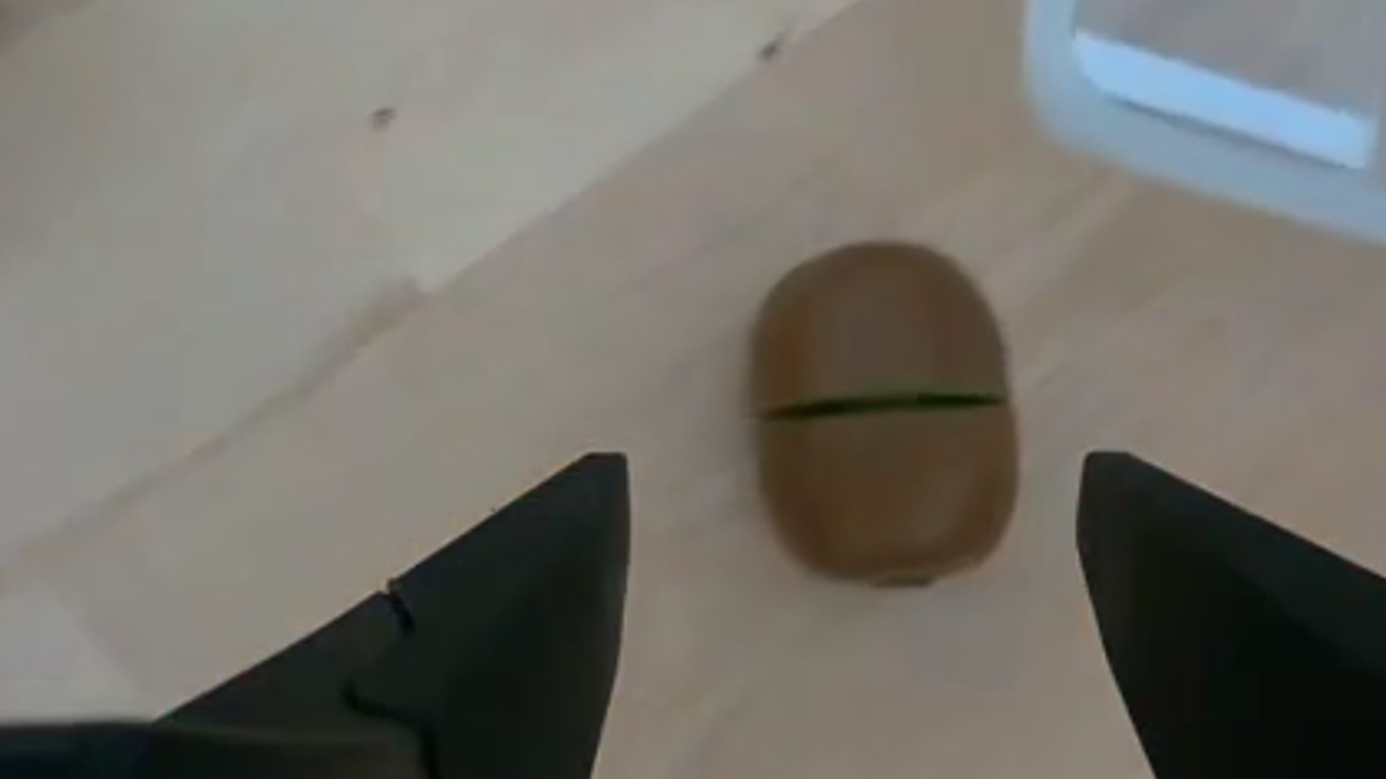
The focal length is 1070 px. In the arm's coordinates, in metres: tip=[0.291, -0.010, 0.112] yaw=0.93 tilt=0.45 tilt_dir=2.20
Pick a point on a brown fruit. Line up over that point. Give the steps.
Brown fruit: pixel (889, 410)
Where the gripper would land: (753, 464)
Error right in the image ~ 0.022 m
Error up in the image ~ 0.010 m
Image right, in the arm's axes = (cos(yaw), sin(yaw)) = (cos(0.93), sin(0.93)) = (0.598, 0.802)
Image up, in the arm's axes = (-sin(yaw), cos(yaw)) = (-0.802, 0.598)
Move = error right * image right + error up * image up = 0.022 * (0.598, 0.802) + 0.010 * (-0.802, 0.598) = (0.005, 0.024) m
Target = tip + move = (0.291, -0.010) + (0.005, 0.024) = (0.296, 0.014) m
Length of the move = sqrt(0.005**2 + 0.024**2) = 0.025 m
Lined up before moving (within 0.02 m)? 0.025 >= 0.02, so no
